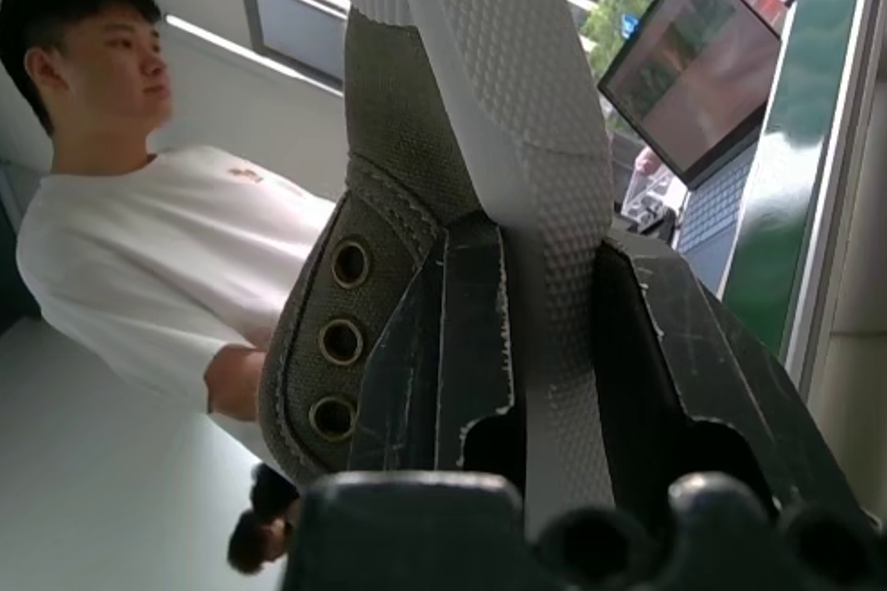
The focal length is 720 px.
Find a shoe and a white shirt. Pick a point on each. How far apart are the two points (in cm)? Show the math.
Shoe: at (471, 94), depth ≈ 8.6 cm
White shirt: at (164, 264), depth ≈ 86.9 cm
Difference across the image ≈ 41.0 cm
Depth difference = 86.9 - 8.6 = 78.3 cm
Straight-line distance = sqrt(difference across the image^2 + depth difference^2) = sqrt(41.0^2 + 78.3^2) = 88.4 cm
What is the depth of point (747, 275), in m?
0.418
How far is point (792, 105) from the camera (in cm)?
45.7
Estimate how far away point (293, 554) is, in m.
0.053
